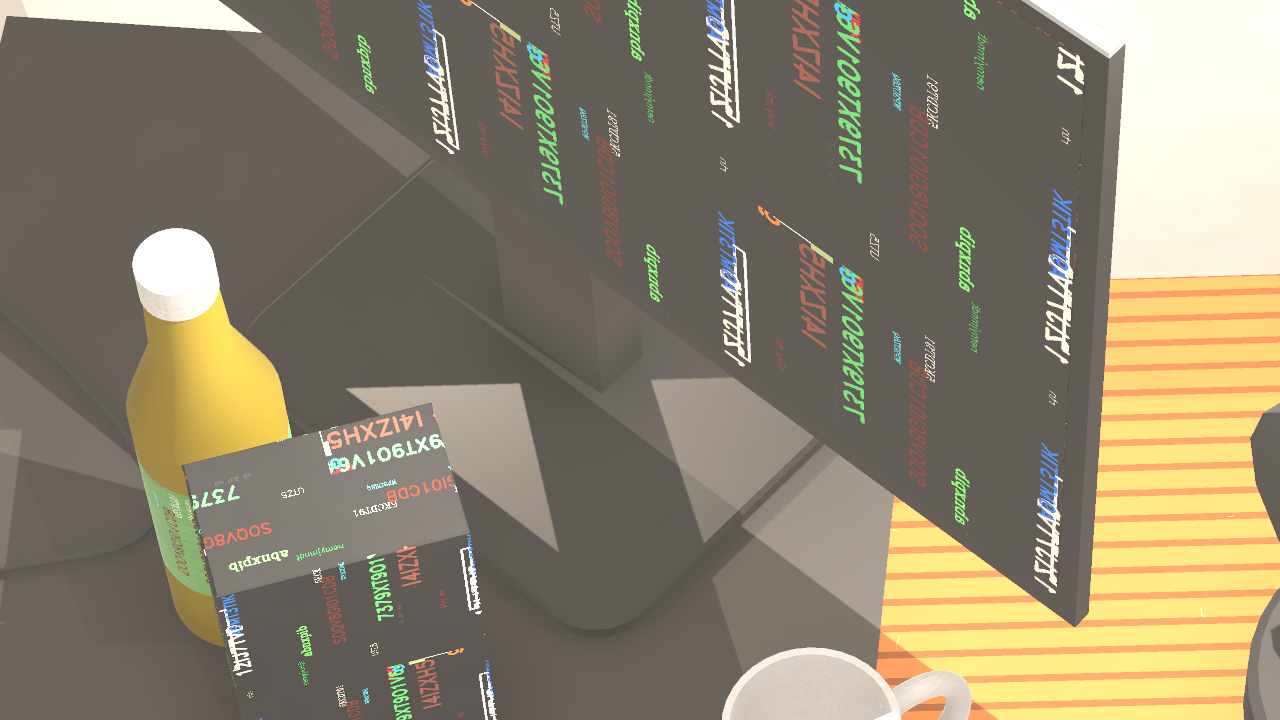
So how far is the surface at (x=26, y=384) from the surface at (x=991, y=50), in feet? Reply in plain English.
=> The surface at (x=991, y=50) lies at a distance from the surface at (x=26, y=384) of about 2.0 ft.
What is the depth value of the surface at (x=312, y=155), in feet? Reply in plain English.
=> The scene depth at the surface at (x=312, y=155) is 6.7 ft.
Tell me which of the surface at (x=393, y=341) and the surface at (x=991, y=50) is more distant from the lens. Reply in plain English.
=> Between the surface at (x=393, y=341) and the surface at (x=991, y=50), the object deeper in the scene is the surface at (x=393, y=341).
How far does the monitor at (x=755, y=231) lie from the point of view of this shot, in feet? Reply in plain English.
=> Measured from the camera, the monitor at (x=755, y=231) is 5.7 ft away.
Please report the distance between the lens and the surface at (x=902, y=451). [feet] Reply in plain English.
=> The range from the camera to the surface at (x=902, y=451) is 5.8 ft.
